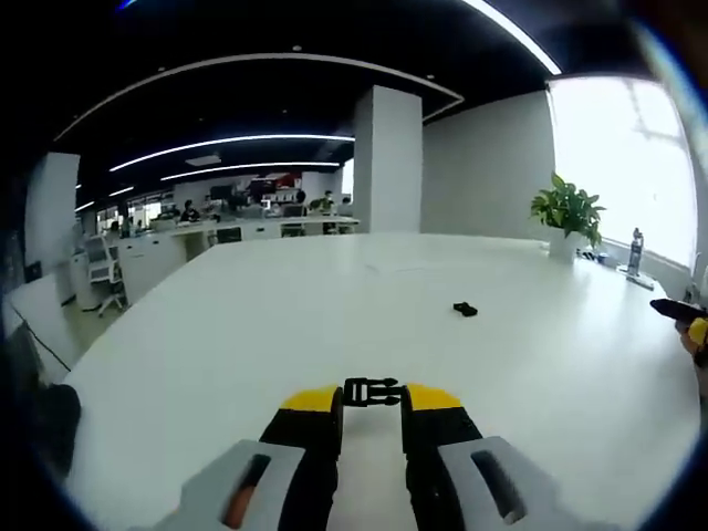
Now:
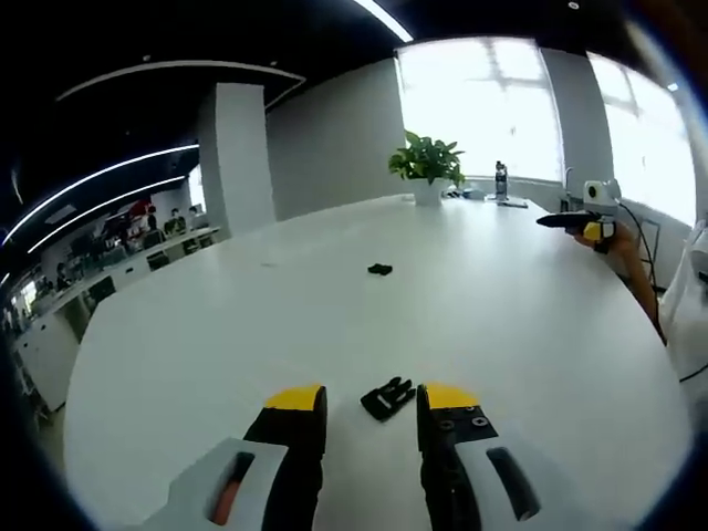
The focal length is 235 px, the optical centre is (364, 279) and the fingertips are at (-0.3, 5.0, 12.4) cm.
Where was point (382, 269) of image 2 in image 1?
[466, 309]
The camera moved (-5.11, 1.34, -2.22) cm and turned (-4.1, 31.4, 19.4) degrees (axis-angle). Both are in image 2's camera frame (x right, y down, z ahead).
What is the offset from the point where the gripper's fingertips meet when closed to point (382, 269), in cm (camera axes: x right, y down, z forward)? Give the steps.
Same point in image 1: (466, 309)
Lens distortion: too large to triangulate
Estimated depth ≈ 31.1 cm
Right of the camera = (x - centre x) * depth / focal length = (382 - 364) * 31.1 / 235 = 2.4 cm
Down from the camera = (y - centre y) * depth / focal length = (269 - 279) * 31.1 / 235 = -1.3 cm
Offset = (right, down, depth) - fingertips = (2.4, -1.3, 31.1) - (-0.3, 5.0, 12.4) = (2.7, -6.3, 18.7) cm
Between the fingers? no
